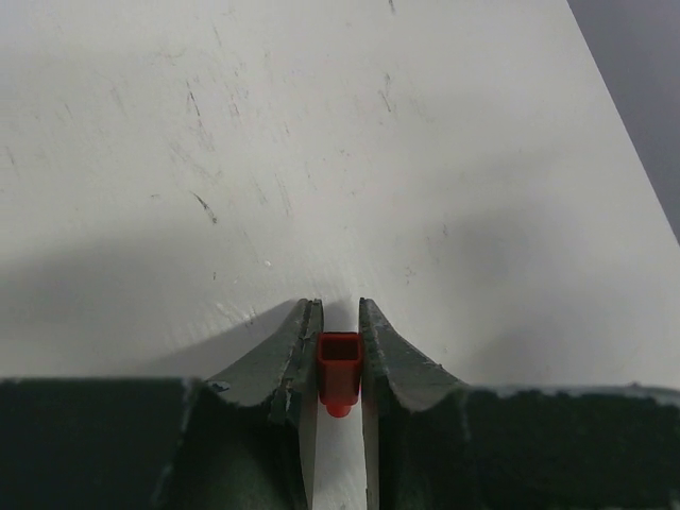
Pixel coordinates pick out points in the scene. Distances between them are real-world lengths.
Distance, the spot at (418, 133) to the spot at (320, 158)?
I get 5.5 centimetres.
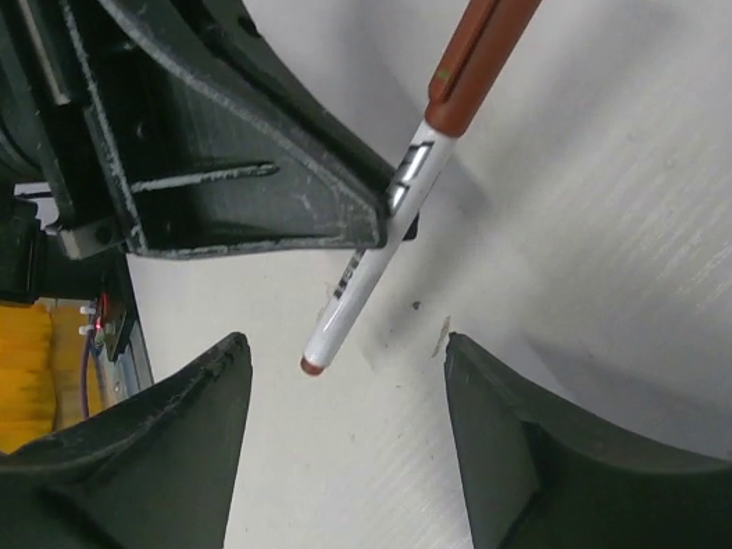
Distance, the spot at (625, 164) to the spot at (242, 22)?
I get 12.1 centimetres.
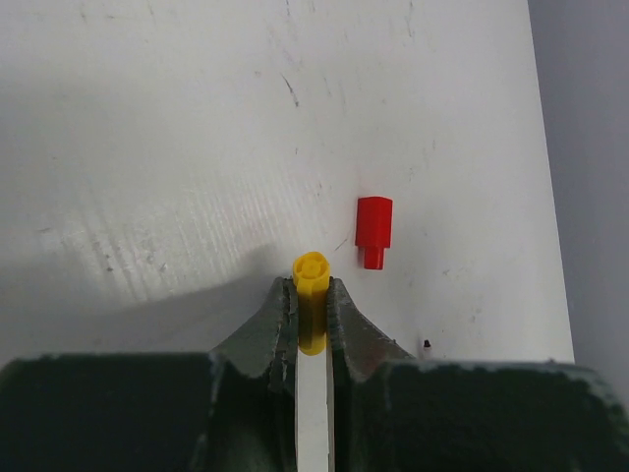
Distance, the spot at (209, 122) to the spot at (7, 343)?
I get 8.6 centimetres.
